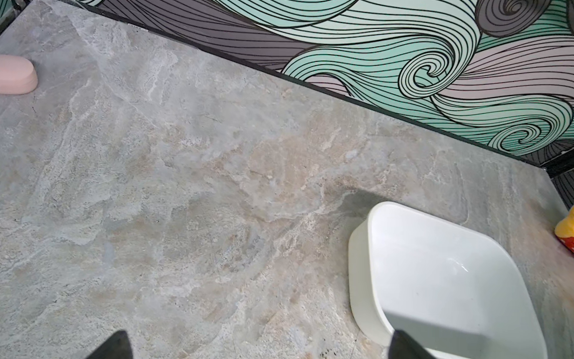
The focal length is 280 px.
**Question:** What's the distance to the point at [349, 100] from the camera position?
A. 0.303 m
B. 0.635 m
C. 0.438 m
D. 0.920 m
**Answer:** B

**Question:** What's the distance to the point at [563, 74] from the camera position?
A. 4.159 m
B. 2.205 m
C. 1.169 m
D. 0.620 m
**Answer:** D

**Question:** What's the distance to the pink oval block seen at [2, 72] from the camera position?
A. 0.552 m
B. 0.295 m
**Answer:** B

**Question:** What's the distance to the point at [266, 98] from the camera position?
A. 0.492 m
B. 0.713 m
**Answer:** A

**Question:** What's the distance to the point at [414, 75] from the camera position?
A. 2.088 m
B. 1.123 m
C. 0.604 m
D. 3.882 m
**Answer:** C

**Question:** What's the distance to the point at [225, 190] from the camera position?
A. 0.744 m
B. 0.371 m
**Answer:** B

